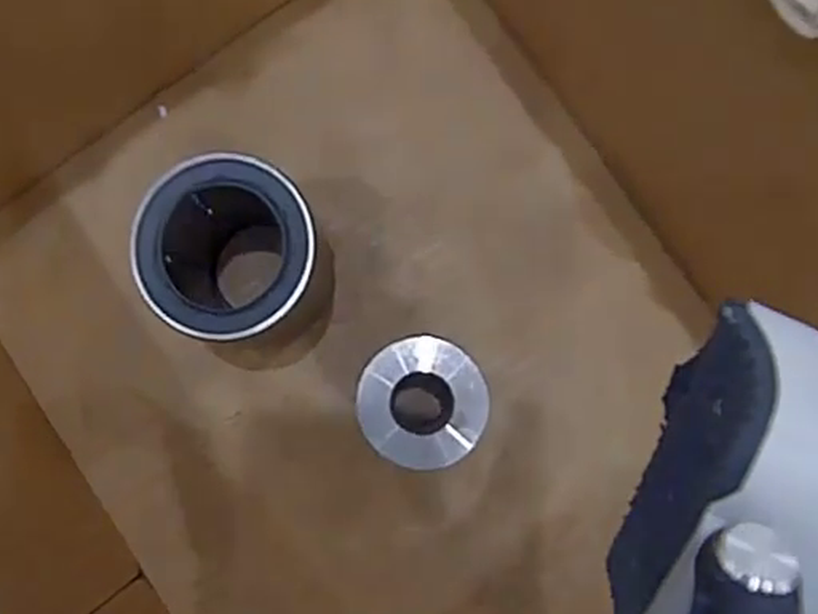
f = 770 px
- the smaller silver bushing at column 424, row 402 grip opening: 37 mm
- distance camera to the smaller silver bushing at column 424, row 402: 225 mm
